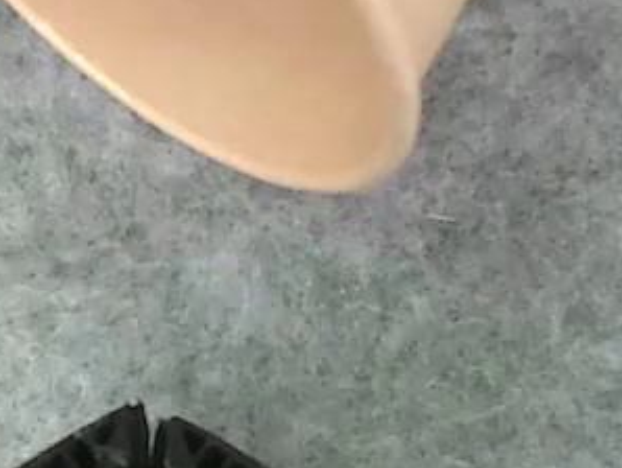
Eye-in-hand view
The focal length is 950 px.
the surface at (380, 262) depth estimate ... 14 cm
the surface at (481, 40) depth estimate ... 15 cm
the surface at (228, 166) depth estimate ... 14 cm
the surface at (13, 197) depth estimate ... 14 cm
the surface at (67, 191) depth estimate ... 14 cm
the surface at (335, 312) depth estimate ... 14 cm
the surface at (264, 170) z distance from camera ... 13 cm
